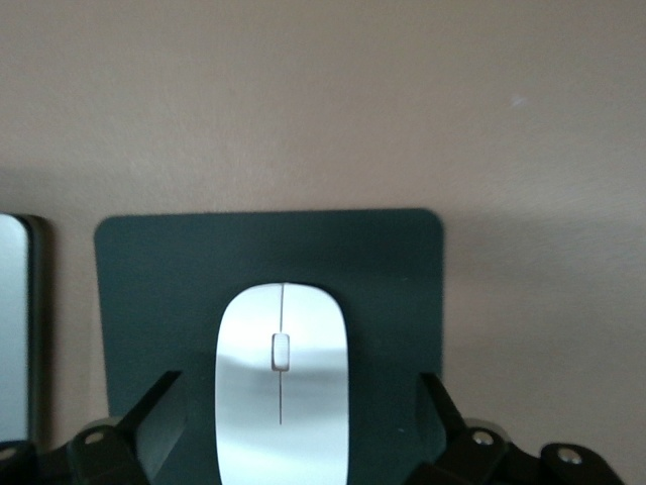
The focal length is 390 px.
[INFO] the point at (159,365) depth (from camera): 18.7 cm.
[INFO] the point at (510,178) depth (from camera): 17.9 cm.
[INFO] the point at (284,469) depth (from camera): 16.8 cm.
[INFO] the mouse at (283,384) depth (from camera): 16.6 cm.
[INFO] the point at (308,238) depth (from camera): 18.1 cm.
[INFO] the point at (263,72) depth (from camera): 17.6 cm.
